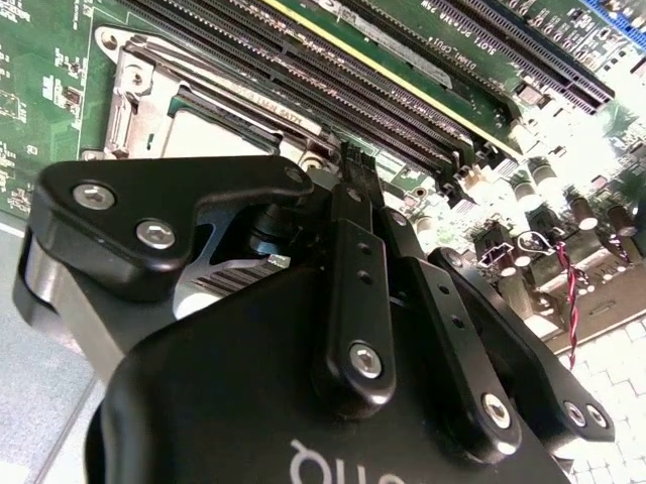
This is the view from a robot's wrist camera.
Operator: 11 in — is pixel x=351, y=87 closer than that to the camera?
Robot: yes
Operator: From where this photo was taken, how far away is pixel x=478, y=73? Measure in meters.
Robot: about 0.131 m
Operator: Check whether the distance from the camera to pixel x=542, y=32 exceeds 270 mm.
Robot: no
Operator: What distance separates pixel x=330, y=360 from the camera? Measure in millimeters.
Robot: about 66 mm
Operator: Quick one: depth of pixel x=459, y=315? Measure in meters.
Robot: about 0.094 m
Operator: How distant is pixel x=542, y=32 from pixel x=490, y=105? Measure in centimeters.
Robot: about 2.5 cm
